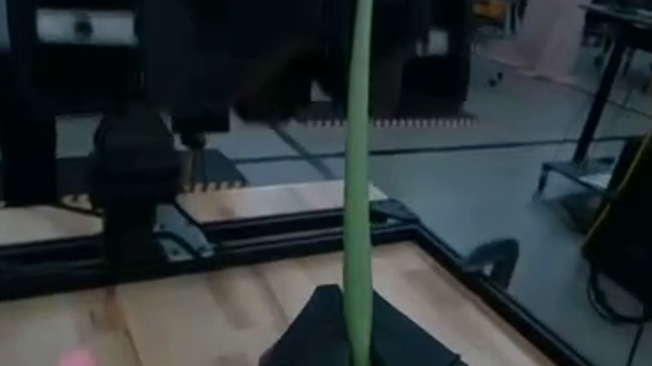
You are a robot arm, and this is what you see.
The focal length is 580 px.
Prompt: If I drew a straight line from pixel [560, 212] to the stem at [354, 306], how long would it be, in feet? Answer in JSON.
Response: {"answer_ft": 9.9}

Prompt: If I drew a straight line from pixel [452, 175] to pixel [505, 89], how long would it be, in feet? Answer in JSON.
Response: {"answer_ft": 6.9}

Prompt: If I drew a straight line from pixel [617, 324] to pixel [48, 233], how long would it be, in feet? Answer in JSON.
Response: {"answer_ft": 6.7}

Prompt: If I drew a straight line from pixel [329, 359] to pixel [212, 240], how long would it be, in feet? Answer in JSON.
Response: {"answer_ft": 1.9}

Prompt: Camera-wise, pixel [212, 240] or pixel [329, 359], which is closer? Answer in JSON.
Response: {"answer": "pixel [329, 359]"}

